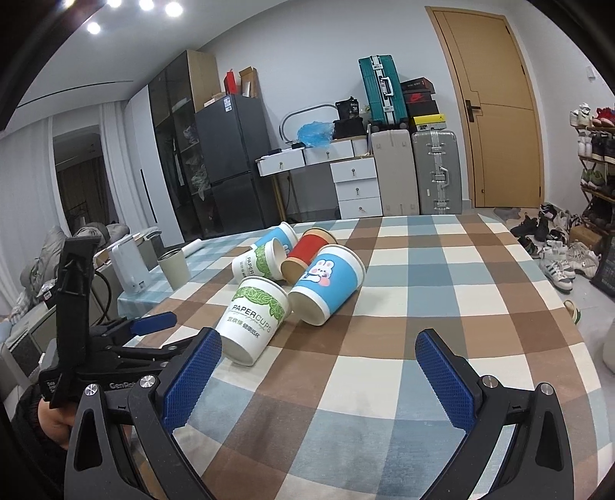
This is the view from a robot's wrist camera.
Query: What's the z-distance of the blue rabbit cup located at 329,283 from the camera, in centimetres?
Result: Approximately 26.2 cm.
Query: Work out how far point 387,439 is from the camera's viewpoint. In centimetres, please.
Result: Maybe 13.4 cm.
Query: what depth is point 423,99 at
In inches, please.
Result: Looks like 54.4 in.
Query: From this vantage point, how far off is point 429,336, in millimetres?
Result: It's about 98 mm away.
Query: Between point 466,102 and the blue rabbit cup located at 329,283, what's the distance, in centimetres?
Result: Roughly 240.7 cm in a straight line.
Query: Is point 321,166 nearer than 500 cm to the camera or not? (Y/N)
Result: Y
